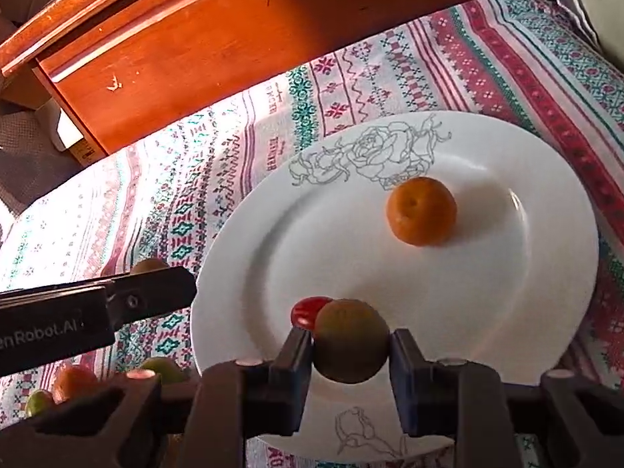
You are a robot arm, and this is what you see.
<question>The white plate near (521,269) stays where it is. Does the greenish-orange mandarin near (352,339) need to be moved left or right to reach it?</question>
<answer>Right.</answer>
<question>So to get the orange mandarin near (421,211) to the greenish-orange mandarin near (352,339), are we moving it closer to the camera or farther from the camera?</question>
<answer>Closer.</answer>
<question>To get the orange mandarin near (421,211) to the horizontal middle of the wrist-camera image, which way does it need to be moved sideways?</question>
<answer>Left.</answer>
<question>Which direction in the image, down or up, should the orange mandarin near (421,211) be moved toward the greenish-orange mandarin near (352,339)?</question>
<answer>Down.</answer>
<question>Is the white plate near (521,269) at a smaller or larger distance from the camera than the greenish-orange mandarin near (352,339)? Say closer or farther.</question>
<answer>Farther.</answer>
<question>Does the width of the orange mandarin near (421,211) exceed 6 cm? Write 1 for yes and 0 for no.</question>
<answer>0</answer>
